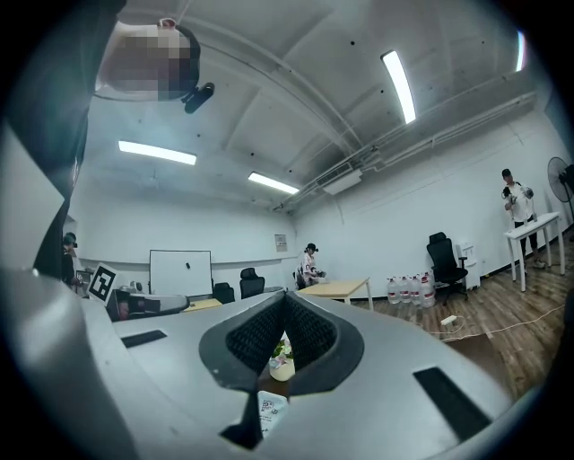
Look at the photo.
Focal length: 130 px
camera range to point [278, 214]	4.63 m
point [332, 132] depth (from camera)	2.25 m
which nearer point [213, 235] or point [403, 210]	point [403, 210]
point [229, 263] camera depth	3.13 m
camera range to point [343, 234]	3.50 m
d(point [344, 233], point [332, 132])	2.44 m
